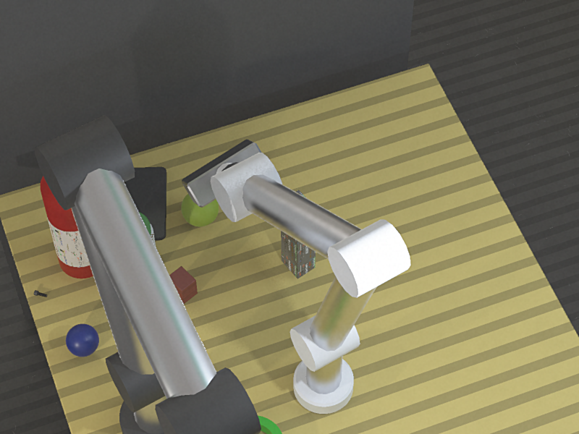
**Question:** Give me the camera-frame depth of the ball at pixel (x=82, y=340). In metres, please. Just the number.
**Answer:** 2.55

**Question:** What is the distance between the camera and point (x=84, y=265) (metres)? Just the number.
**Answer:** 2.64

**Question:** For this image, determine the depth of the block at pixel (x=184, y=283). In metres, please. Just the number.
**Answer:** 2.62

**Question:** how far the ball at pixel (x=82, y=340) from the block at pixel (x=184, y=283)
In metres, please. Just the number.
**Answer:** 0.20

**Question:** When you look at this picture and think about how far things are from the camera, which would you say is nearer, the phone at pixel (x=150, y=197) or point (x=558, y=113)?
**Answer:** phone at pixel (x=150, y=197)

